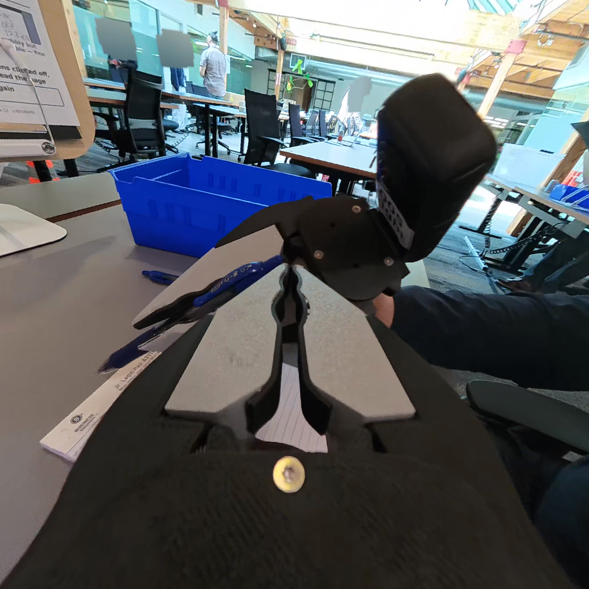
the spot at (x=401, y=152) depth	93 mm
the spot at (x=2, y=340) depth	224 mm
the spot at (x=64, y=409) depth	189 mm
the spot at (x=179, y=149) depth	4249 mm
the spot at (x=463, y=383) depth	1255 mm
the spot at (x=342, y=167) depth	1626 mm
